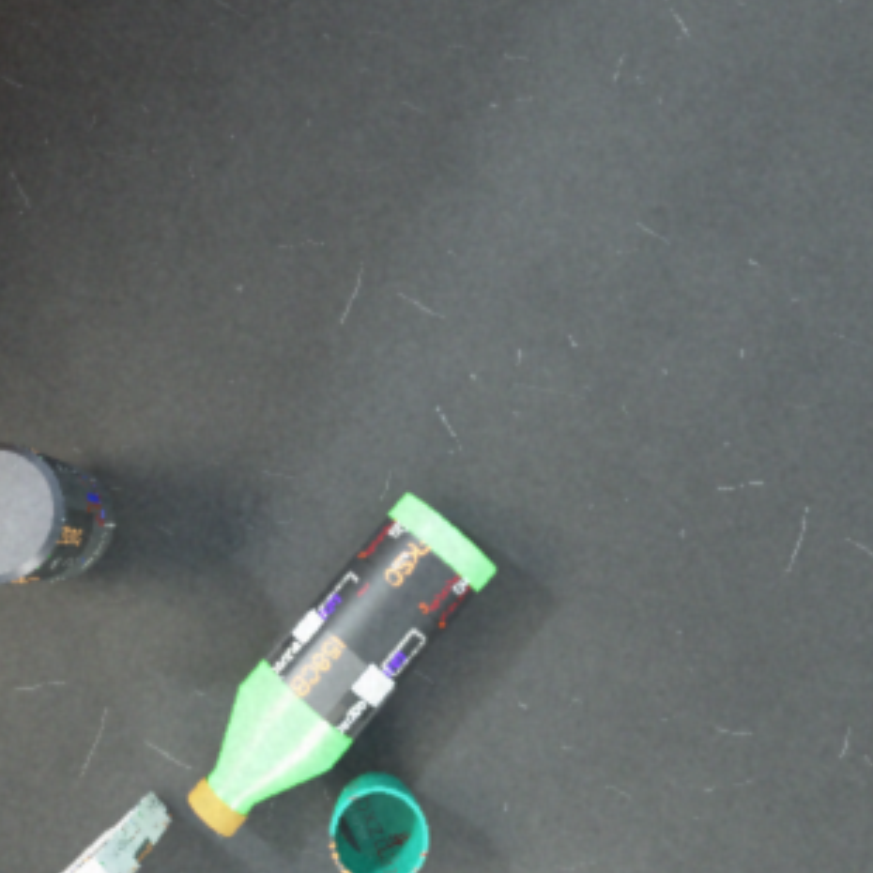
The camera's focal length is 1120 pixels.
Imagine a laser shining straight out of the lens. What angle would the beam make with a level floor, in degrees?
82 degrees

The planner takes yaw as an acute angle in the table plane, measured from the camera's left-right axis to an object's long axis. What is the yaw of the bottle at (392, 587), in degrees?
50 degrees

